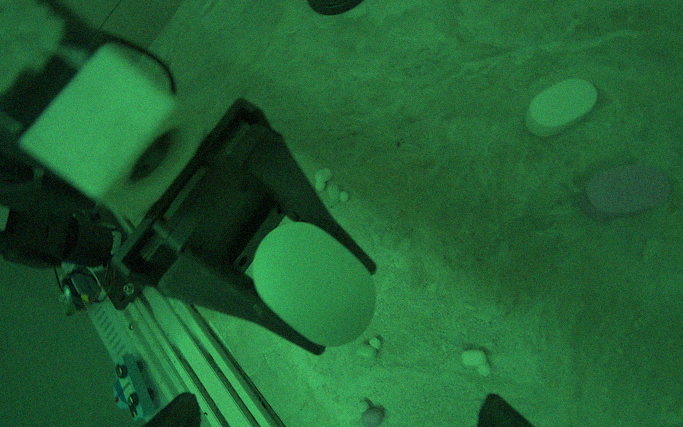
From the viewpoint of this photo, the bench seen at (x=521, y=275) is 301mm away.
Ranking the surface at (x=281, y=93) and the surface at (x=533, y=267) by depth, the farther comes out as the surface at (x=281, y=93).
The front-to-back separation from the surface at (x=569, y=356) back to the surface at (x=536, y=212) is 44mm.
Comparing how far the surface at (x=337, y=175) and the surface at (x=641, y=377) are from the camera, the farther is the surface at (x=337, y=175).
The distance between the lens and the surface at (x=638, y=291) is 272mm.
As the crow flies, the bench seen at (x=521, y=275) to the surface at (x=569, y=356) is 75mm.
